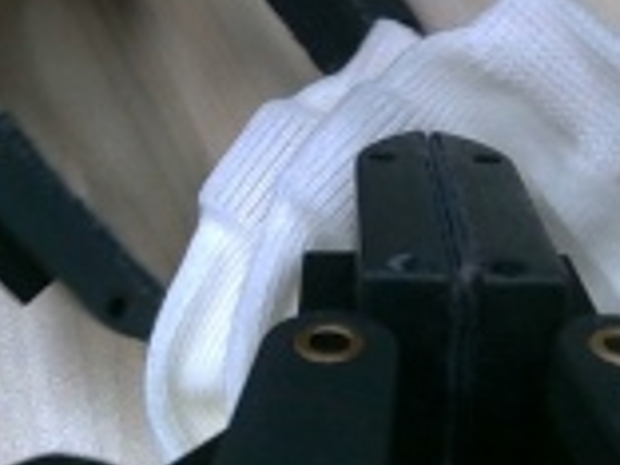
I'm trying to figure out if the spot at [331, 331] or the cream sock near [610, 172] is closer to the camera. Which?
spot at [331, 331]

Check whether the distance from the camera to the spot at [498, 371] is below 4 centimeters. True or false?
false

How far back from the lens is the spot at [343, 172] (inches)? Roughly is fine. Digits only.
4

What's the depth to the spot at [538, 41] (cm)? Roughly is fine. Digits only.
10

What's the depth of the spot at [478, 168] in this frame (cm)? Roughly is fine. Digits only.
8

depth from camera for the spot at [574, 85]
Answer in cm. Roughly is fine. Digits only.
9

